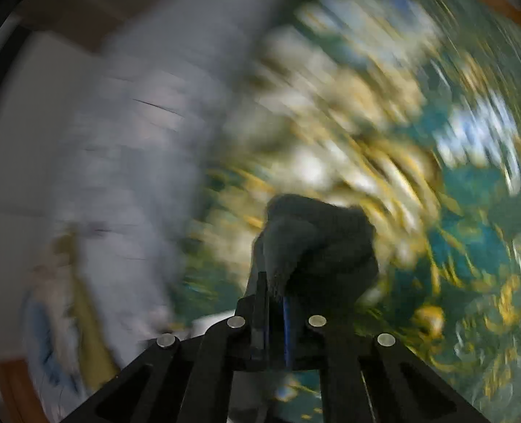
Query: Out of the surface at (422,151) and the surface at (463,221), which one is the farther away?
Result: The surface at (422,151)
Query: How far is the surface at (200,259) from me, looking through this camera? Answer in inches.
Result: Approximately 10.4in
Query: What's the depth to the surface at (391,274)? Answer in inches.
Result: Approximately 6.7in
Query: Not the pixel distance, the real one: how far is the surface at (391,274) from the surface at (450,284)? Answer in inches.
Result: Approximately 2.6in
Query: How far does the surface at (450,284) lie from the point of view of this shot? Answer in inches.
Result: Approximately 5.6in
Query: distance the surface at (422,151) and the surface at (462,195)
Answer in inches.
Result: Approximately 2.4in
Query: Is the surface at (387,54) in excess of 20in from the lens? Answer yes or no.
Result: No
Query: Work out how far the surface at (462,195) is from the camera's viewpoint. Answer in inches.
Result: Approximately 5.8in
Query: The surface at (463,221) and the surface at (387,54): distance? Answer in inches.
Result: Approximately 8.6in
